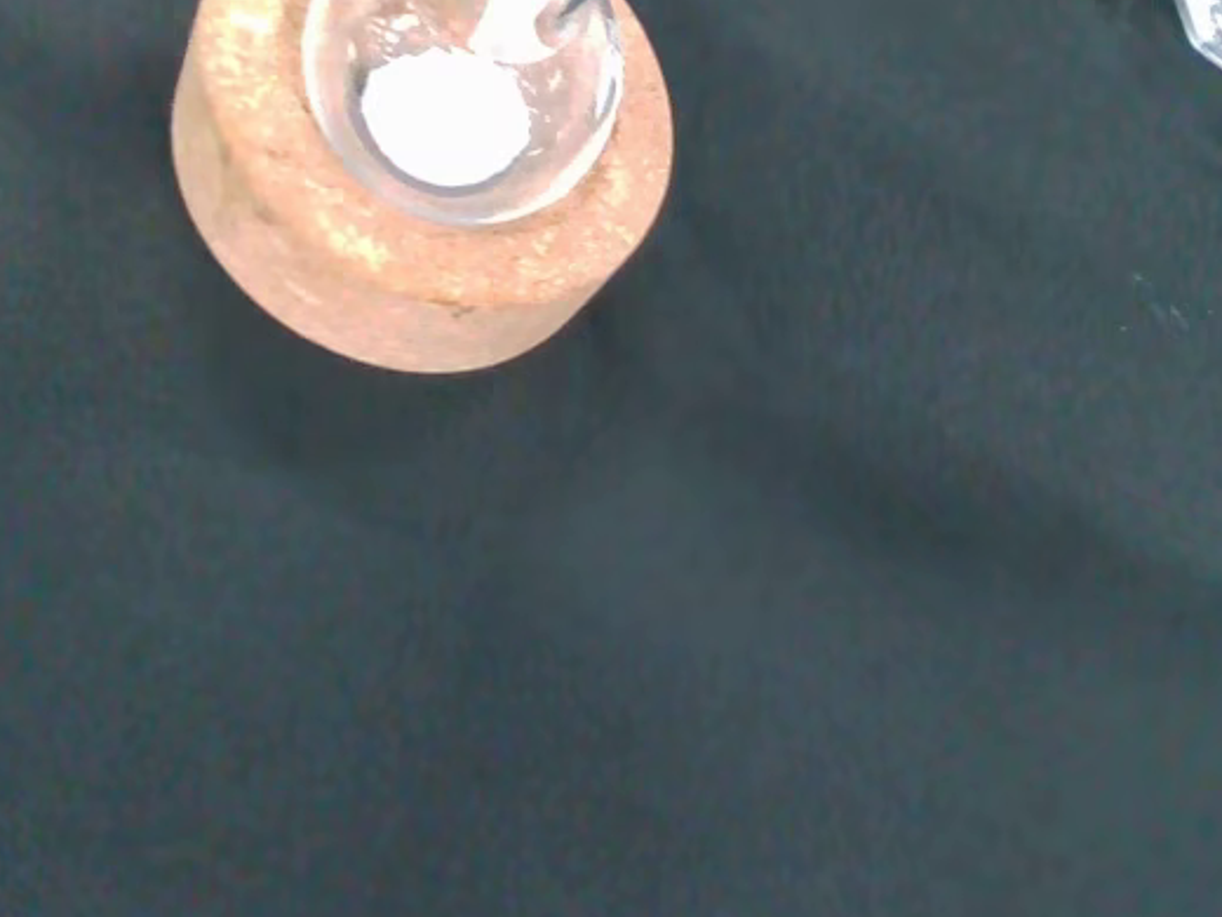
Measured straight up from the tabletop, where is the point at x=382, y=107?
3.2 cm.
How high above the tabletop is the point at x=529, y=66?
4.5 cm.
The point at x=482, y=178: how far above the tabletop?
3.1 cm.
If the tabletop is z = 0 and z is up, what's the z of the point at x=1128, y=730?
0.0 cm.
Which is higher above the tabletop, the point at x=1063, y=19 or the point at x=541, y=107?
The point at x=541, y=107.
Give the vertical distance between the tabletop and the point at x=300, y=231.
2.6 cm.
